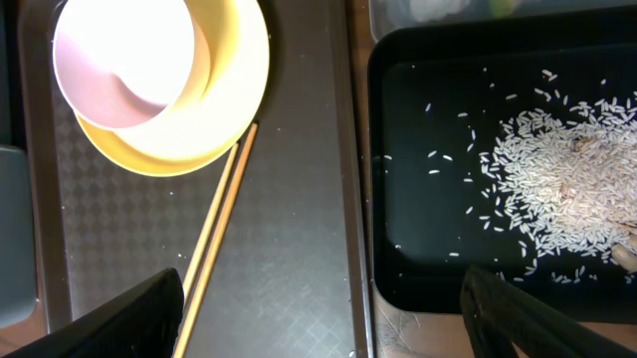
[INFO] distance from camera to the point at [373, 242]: 23.6 centimetres
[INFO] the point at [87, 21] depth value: 25.1 centimetres
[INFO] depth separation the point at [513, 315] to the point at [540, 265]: 16.0 centimetres
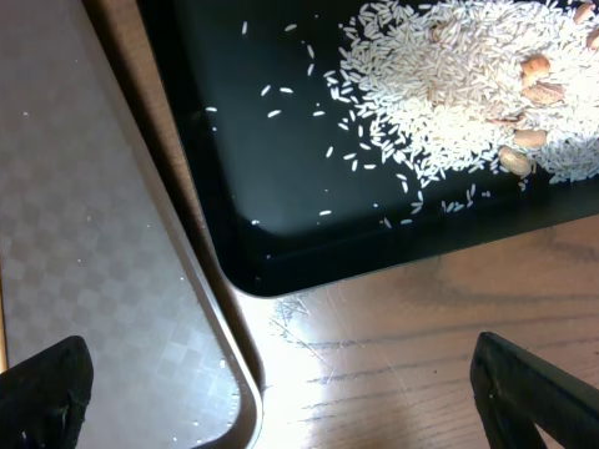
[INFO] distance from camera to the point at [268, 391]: 26.3 centimetres
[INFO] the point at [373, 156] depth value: 23.4 centimetres
